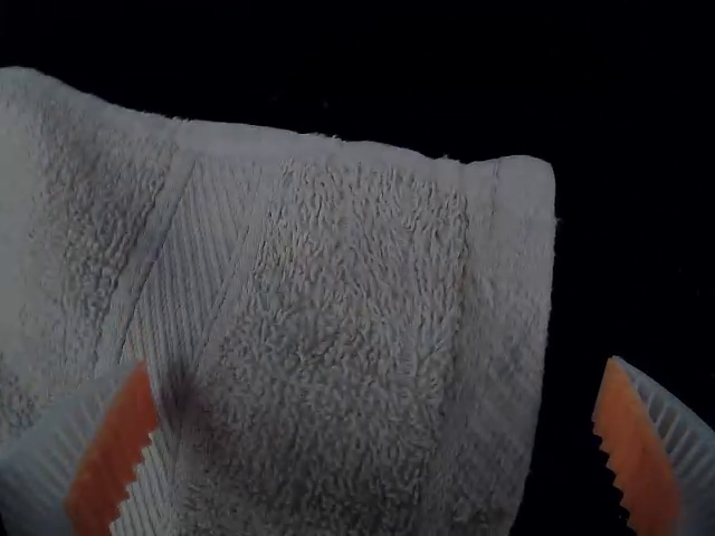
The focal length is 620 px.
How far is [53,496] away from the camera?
8.1 cm

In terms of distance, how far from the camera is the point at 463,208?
12.5 cm

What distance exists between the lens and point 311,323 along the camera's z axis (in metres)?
0.123

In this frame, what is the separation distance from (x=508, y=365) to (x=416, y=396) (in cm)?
1.9

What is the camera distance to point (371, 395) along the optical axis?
0.387ft

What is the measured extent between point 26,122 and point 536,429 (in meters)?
0.150

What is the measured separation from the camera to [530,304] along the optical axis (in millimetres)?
116

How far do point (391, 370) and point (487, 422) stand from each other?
21 millimetres

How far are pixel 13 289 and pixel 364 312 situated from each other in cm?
9.0

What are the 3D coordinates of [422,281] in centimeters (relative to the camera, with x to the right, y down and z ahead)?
(1.1, 0.0, 12.2)

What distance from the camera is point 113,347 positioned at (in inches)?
5.01

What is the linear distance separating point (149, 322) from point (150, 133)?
0.158ft

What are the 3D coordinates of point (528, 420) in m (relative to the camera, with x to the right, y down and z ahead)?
(0.031, 0.027, 0.113)

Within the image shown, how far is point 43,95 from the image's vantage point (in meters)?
0.144

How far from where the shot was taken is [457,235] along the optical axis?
0.123m

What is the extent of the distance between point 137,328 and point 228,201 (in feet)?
0.114

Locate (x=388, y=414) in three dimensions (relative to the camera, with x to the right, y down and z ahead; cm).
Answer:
(0.4, 2.6, 11.7)

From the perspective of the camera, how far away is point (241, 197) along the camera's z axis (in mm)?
132
